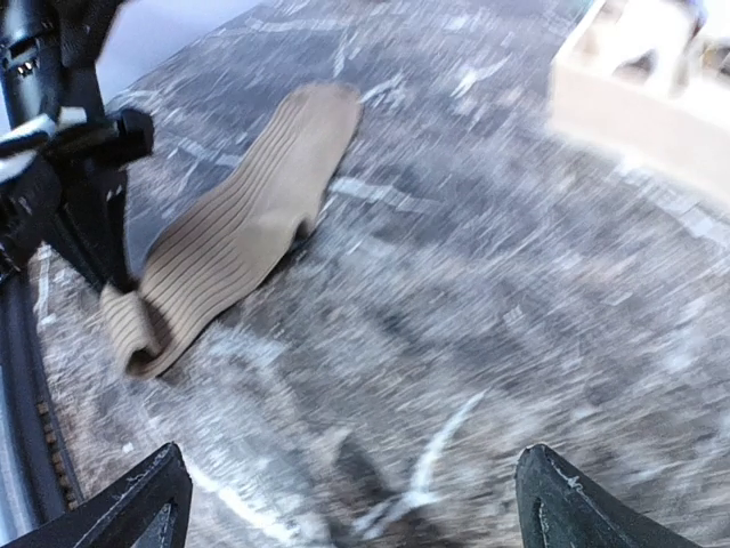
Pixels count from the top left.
What depth would a depth sensor at the camera report for the surface at (340, 418)? (Unit: centimetres)
14.9 cm
Tell me which of the surface at (349, 73) and the surface at (590, 356) is more distant from the lens.
The surface at (349, 73)
In this picture, how far from the camera is the surface at (625, 203)? (Unit: centimetres)
17.0 cm
Of the surface at (517, 258) and the surface at (297, 66), which one is farther from the camera?
The surface at (297, 66)
Tell me how far into the scene the surface at (59, 291) sits, measured from the camera. (Unit: centimetres)
24.5 cm
How distant is the surface at (340, 418) from the surface at (297, 66)? (Unit: centimetres)
32.3 cm
